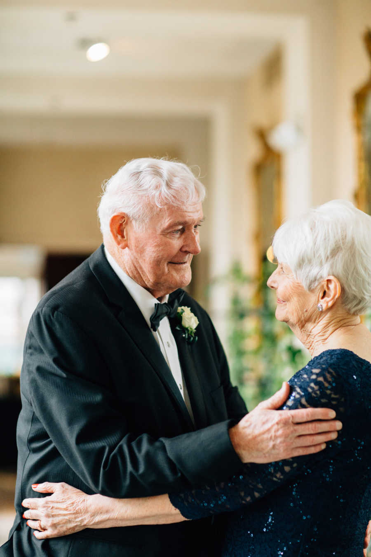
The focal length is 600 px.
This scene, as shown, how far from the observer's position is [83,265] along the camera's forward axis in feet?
5.61

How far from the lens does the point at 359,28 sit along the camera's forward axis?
397 centimetres

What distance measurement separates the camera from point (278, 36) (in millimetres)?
4676

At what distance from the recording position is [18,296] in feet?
28.6

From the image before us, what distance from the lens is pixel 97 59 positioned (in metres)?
4.82

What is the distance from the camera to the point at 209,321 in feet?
6.77

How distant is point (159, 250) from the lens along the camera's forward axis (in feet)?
5.49

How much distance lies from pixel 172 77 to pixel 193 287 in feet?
9.37

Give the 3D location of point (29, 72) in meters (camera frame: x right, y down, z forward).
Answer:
(-1.68, -2.21, 6.43)

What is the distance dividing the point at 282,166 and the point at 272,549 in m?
4.31

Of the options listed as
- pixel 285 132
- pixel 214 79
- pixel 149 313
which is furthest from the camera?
pixel 214 79

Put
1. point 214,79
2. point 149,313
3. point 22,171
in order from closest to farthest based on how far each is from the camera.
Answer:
1. point 149,313
2. point 214,79
3. point 22,171

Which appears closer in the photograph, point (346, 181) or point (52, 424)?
point (52, 424)

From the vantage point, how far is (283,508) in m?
1.45

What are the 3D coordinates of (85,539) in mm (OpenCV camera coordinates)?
(-257, 668, 1532)

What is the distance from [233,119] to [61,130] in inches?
94.0

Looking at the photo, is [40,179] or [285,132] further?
[40,179]

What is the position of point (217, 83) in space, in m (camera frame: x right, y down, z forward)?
(0.37, -2.23, 6.86)

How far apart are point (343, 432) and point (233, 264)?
4525 mm

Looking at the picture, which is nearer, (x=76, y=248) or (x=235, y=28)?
(x=235, y=28)

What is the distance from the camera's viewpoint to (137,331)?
1.62 meters

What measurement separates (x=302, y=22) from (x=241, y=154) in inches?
104

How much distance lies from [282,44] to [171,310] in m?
4.32
